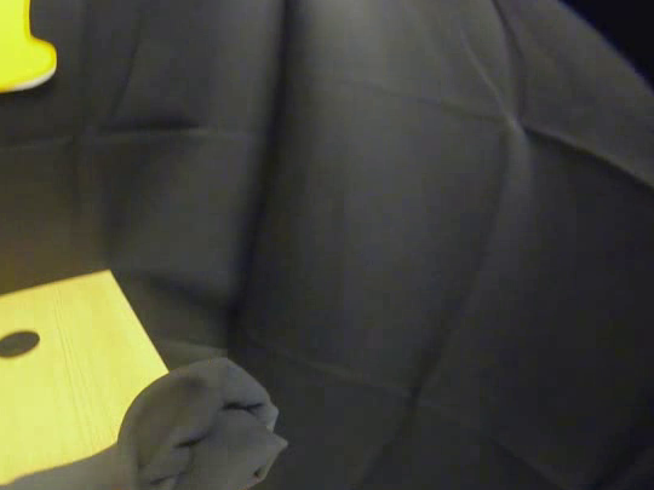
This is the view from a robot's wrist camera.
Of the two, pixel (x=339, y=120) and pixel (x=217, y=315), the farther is pixel (x=217, y=315).
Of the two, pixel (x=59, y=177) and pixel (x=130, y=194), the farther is pixel (x=130, y=194).
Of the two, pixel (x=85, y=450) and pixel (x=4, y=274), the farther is pixel (x=4, y=274).
